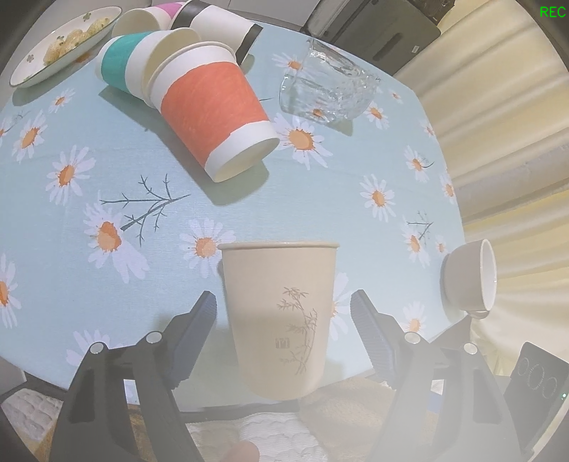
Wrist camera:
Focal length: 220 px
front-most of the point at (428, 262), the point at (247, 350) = point at (247, 350)
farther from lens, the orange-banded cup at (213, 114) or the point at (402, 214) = point at (402, 214)
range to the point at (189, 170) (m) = 0.152
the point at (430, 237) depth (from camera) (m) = 0.255
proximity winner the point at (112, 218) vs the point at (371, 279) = point at (112, 218)
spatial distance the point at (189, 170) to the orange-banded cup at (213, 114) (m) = 0.056
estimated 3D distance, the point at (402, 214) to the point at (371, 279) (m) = 0.096
